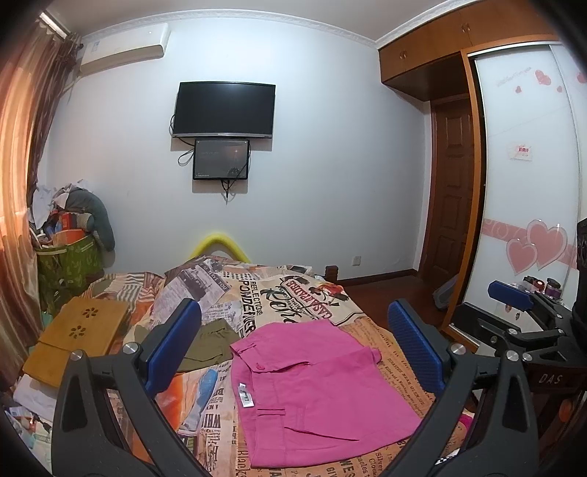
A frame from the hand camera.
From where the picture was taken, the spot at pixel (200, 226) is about 159.7cm away.
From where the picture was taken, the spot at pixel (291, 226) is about 182.7cm away.
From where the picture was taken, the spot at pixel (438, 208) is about 203.4cm away.
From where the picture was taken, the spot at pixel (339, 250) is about 203.4cm away.
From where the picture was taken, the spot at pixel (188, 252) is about 160.6cm away.
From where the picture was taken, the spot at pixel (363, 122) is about 180.5cm away.
